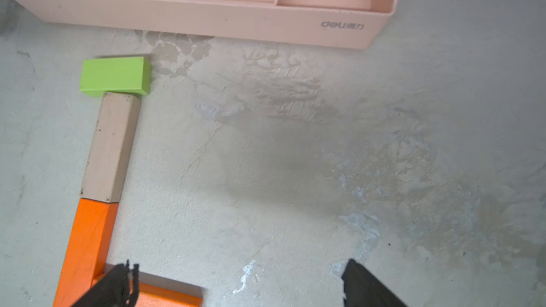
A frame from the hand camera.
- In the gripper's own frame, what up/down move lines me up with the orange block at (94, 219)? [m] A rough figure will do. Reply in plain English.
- Go 0.05 m down.
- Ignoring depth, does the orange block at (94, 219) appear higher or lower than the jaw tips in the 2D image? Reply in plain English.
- The orange block at (94, 219) is higher in the 2D image.
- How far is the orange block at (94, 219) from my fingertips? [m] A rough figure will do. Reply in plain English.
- 0.16 m in a straight line.
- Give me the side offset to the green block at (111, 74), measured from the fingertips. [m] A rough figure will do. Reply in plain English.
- 0.12 m left, approximately.
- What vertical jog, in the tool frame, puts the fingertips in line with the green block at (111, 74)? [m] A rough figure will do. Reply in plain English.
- I'd say 0.05 m up.
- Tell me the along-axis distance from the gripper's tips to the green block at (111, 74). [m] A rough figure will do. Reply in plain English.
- Roughly 0.16 m ahead of the tips.
